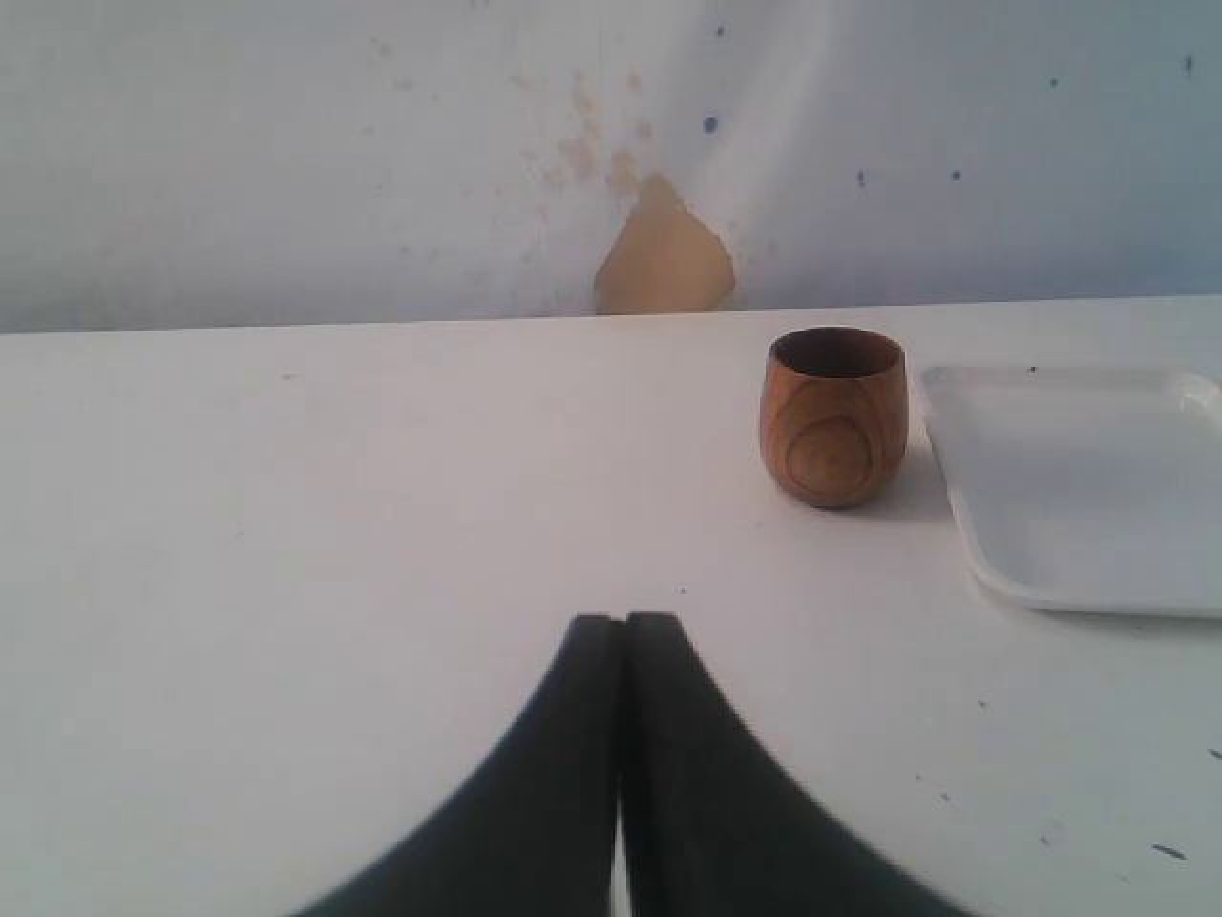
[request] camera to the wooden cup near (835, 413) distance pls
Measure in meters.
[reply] Looks like 0.388 m.
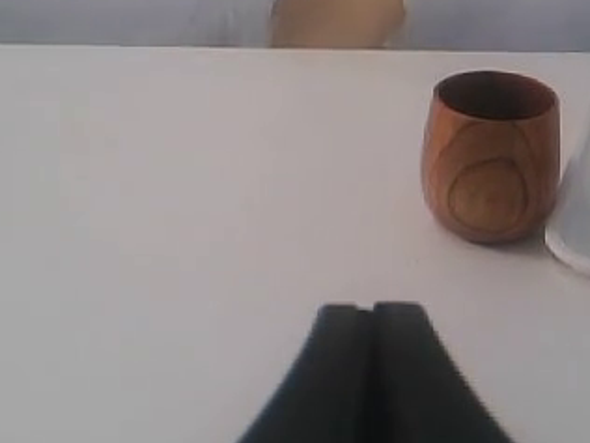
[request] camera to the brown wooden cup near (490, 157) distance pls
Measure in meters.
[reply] Looks like 0.399 m.
